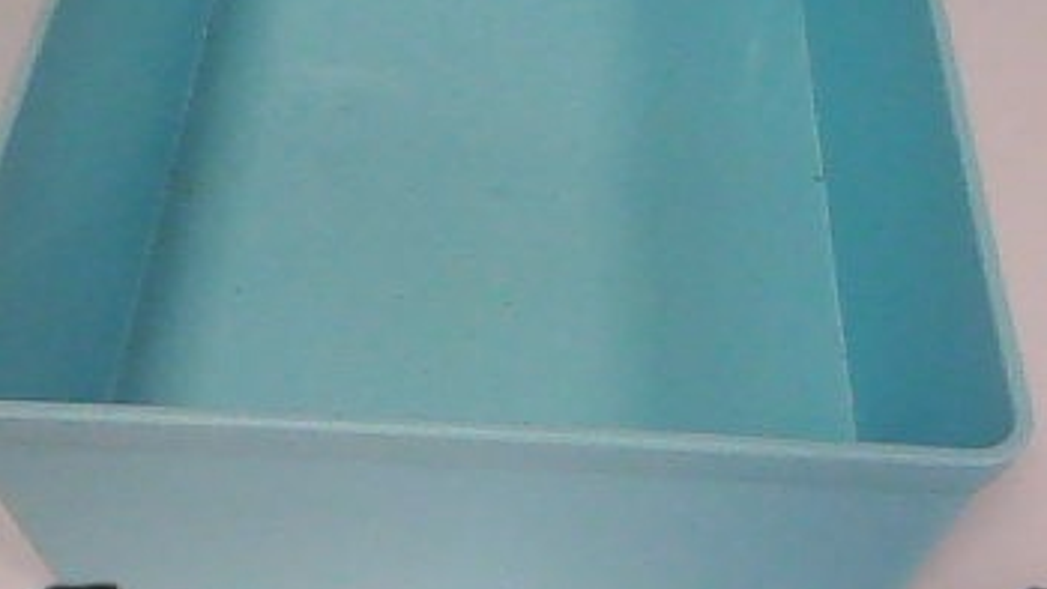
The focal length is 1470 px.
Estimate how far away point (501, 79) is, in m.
0.518
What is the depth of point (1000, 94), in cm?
53.0
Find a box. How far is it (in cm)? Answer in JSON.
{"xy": [474, 231], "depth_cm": 47.5}
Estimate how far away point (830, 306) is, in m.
0.468
